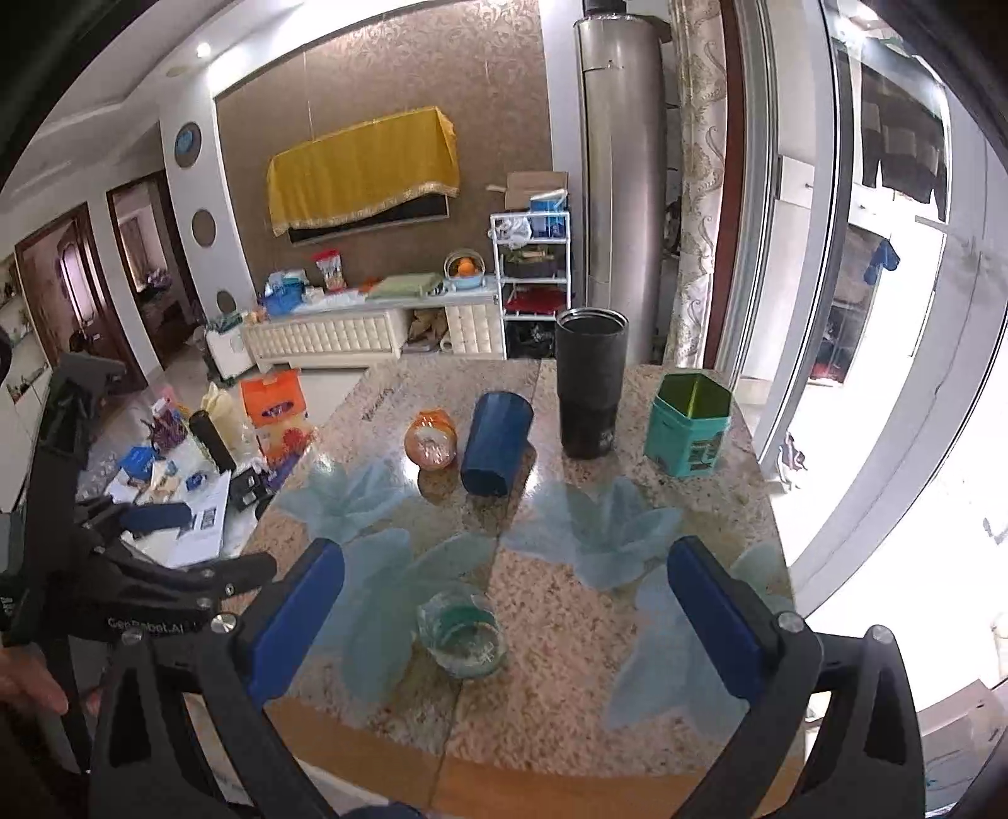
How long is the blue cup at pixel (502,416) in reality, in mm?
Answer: approx. 127 millimeters
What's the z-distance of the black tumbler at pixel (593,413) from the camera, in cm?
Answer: approx. 41.3 centimeters
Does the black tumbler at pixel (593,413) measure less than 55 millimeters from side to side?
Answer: no
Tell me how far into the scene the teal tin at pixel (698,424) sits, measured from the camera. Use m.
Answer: approx. 0.381 meters
